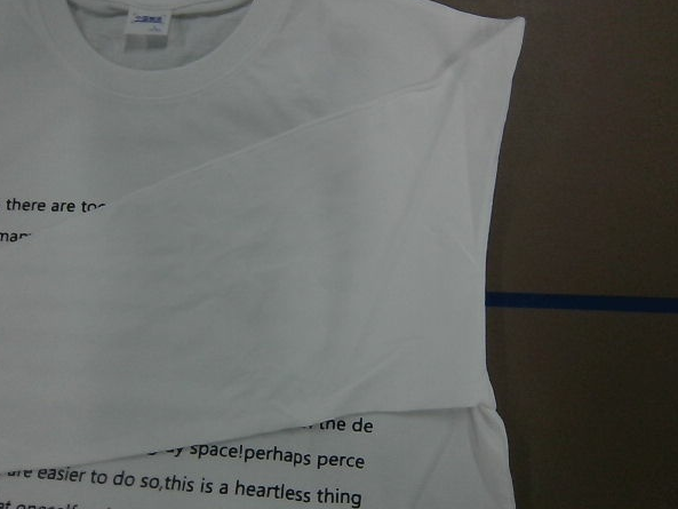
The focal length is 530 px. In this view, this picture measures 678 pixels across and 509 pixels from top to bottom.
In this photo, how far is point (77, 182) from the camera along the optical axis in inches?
14.67

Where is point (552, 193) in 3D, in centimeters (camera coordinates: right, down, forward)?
(14.6, -4.1, 36.2)

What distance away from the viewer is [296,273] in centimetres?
35.8

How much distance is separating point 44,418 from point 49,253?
0.367 feet

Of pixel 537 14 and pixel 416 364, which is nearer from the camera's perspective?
pixel 416 364

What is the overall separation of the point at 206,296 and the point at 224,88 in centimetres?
14.9

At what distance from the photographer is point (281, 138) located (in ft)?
1.212

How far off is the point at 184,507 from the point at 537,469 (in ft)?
0.756

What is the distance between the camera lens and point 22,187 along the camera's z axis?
37.4 centimetres

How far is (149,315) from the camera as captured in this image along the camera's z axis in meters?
0.360

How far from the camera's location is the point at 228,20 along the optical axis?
383 millimetres

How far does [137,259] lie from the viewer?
1.194ft

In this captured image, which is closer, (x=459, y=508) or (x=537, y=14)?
(x=459, y=508)

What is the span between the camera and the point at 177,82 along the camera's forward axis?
0.378 meters

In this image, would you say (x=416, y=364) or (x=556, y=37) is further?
(x=556, y=37)

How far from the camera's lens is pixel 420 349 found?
13.67 inches

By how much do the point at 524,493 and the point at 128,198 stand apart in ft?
1.084

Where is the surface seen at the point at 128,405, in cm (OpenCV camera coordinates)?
(-14.1, 10.1, 35.3)

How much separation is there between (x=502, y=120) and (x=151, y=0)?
269 millimetres

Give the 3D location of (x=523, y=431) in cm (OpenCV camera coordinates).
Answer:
(12.0, 11.6, 34.6)

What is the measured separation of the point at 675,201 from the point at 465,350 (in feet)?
0.575
